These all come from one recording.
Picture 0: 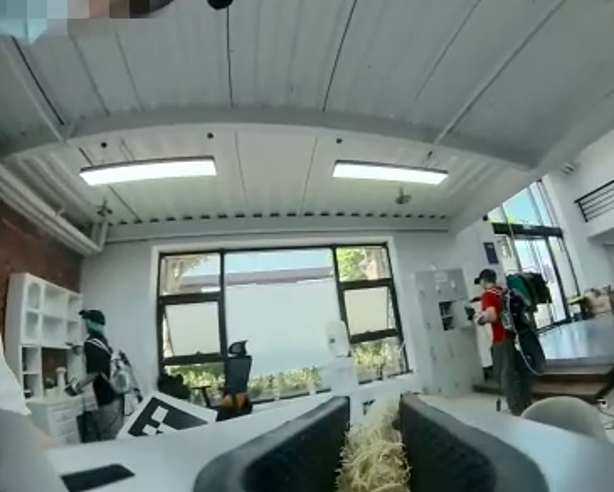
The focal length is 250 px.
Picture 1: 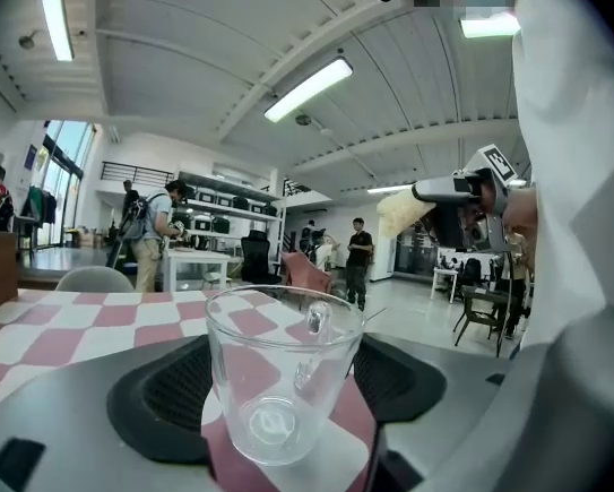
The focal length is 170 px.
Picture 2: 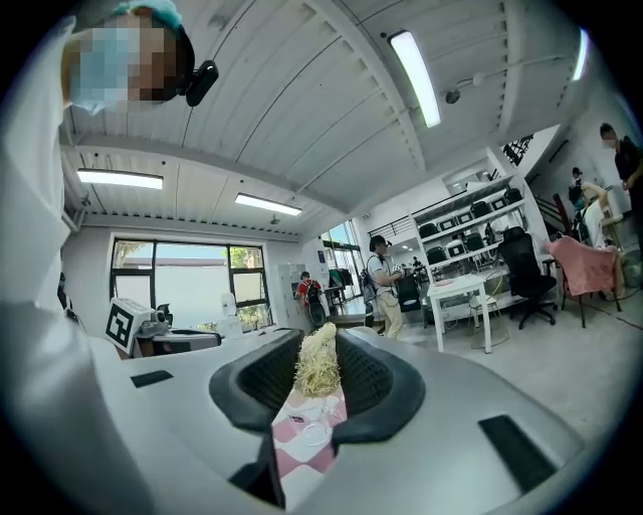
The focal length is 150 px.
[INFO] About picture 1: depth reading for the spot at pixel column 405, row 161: 10.3 feet
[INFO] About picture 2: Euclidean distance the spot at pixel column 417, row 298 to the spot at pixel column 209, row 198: 13.5 feet
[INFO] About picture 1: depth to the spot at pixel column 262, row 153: 11.0 feet
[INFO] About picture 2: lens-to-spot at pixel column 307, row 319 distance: 11.8 feet
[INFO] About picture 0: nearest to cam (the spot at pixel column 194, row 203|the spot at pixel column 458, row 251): the spot at pixel column 194, row 203
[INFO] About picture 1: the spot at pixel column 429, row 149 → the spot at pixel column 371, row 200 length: 10.0 feet
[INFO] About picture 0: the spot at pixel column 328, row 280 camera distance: 12.9 feet
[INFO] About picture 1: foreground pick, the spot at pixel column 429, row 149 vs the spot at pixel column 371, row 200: the spot at pixel column 429, row 149
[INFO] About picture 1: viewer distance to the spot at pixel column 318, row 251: 8.7 feet
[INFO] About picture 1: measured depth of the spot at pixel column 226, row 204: 8.2 feet
